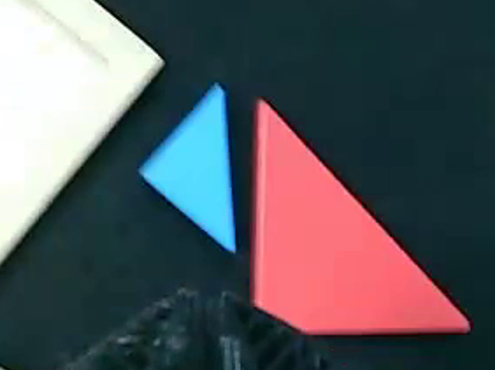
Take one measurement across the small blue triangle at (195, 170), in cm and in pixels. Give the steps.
Actual size ≈ 2.5 cm
Edges: (141, 174), (228, 168)
Size in pixels = √((228 − 141)² + (174 − 168)²) = 87 px
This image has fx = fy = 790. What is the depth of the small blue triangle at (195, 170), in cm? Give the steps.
Depth = focal length × actual size / size in pixels = 790 × 2.5 / 87 = 22.7 cm
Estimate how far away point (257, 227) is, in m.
0.237
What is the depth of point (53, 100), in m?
0.222
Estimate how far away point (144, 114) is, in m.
0.232
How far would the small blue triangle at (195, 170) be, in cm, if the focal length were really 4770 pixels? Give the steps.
Depth = focal length × actual size / size in pixels = 4770 × 2.5 / 87 = 137.1 cm
